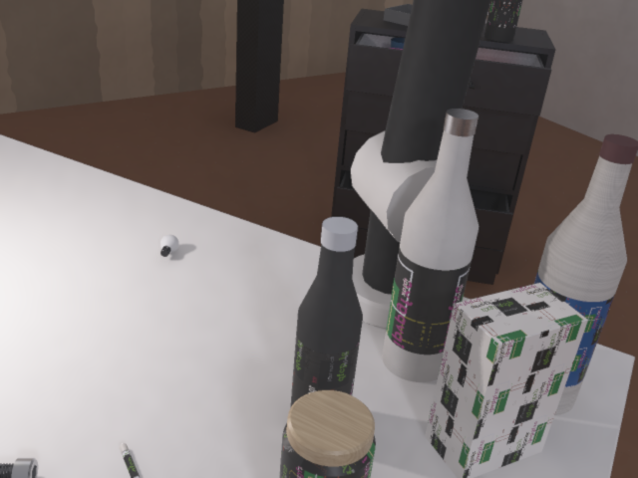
**Okay, how far behind the box at pixel <501, 377> does the point at <610, 325> sit, in millimetres?**
1527

**How far from the jar at pixel <328, 437> is the bottle at pixel <433, 258>, in millimetres?**
257

**Estimate the distance from the camera to the bottle at pixel <433, 258>. I need it in millimetres.**
665

**Which lies at a shorter distance from the camera: the jar at pixel <328, 437> or the bulb at pixel <168, 245>?**
jar

**how far apart the point at <34, 198> and the box at pixel <501, 377>
I need it in millimetres.**
787

**The point at <443, 21>: less than 2000 millimeters from camera? Answer yes or no.**
yes

**How far away does the point at <34, 198> sit from the point where this was shot, in millimetres?**
1044

